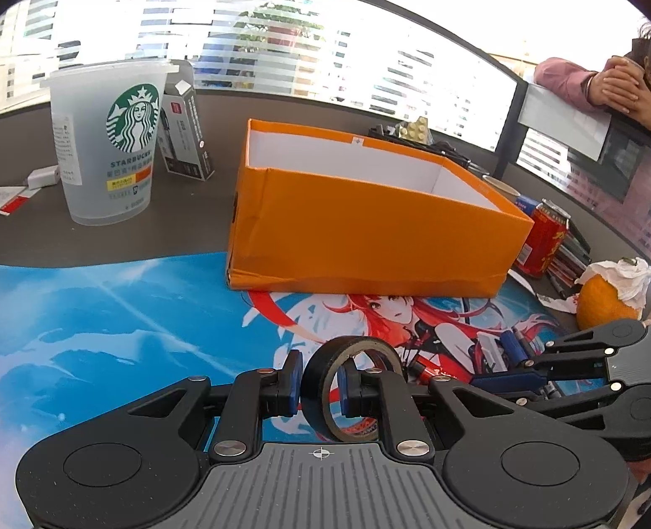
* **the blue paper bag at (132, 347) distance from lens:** Not found.
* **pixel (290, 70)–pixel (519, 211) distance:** 39.2 centimetres.
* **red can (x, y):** (542, 239)
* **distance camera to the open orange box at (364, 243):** 24.2 centimetres.
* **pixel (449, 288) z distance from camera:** 29.9 centimetres.
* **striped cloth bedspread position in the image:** Striped cloth bedspread not found.
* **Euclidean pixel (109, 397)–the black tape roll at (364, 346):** 15.2 centimetres.
